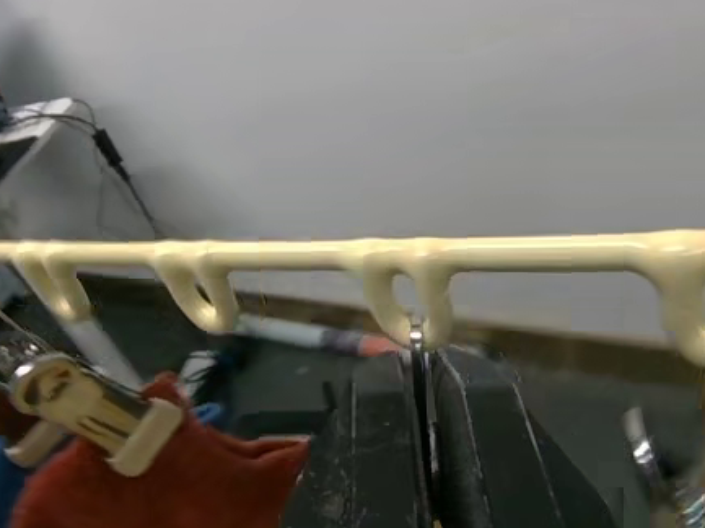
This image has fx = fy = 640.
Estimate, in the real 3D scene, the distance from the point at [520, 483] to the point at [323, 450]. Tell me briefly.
~0.9 inches

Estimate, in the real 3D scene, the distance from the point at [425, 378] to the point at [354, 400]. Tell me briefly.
~0.7 inches

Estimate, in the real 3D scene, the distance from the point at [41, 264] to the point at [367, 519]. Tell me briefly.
~4.7 inches

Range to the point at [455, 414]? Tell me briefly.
Approximately 3.1 inches.

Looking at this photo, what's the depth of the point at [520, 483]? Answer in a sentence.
The camera is 2.6 inches from the point at [520, 483].

